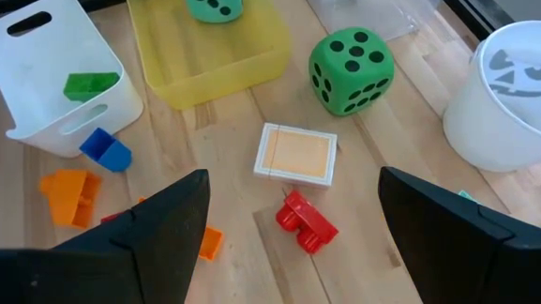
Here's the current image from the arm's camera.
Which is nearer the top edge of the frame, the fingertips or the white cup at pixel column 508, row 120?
The white cup at pixel column 508, row 120.
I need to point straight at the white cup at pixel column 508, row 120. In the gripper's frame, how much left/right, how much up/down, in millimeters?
Right 206 millimeters, then down 31 millimeters.
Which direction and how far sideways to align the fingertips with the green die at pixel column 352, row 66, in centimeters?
Right 7.8 centimeters.
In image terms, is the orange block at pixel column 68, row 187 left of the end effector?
Yep.
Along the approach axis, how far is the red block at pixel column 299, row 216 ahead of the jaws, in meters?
0.175 meters.
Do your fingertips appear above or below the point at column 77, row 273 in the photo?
Above.
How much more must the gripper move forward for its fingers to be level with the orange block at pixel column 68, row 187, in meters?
0.203 meters.
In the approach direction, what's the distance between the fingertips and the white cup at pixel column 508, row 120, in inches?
6.6 inches.
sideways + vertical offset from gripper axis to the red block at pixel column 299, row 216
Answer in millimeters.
Right 18 millimeters, then down 139 millimeters.
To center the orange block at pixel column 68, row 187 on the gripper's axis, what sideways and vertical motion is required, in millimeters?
Left 241 millimeters, then down 122 millimeters.
